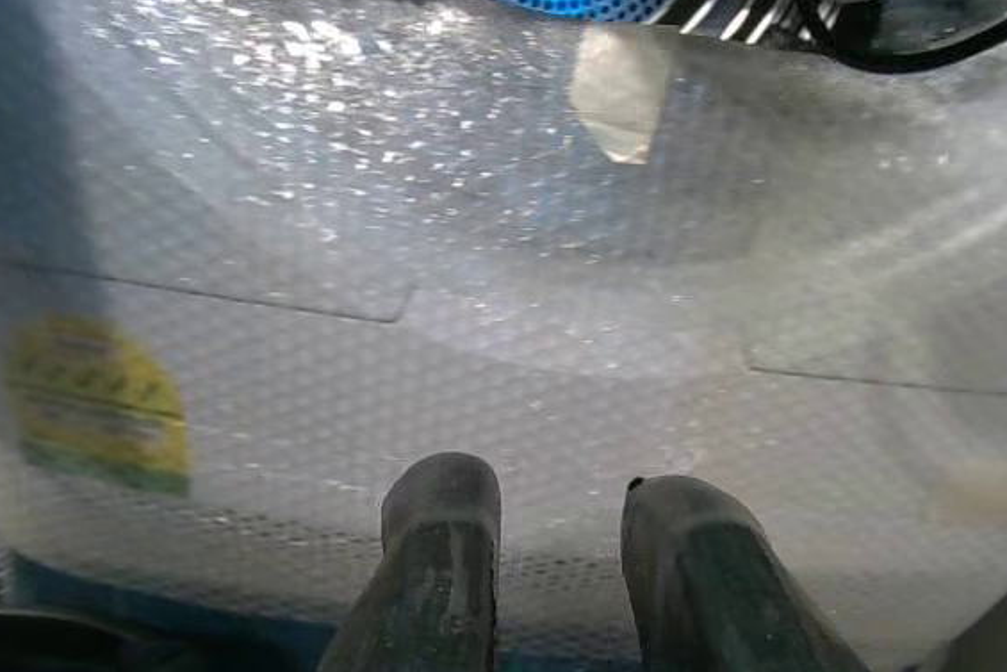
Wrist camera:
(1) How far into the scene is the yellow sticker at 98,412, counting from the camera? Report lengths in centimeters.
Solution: About 30.9 cm from the camera.
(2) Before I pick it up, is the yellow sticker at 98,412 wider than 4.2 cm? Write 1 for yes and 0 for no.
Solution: 1
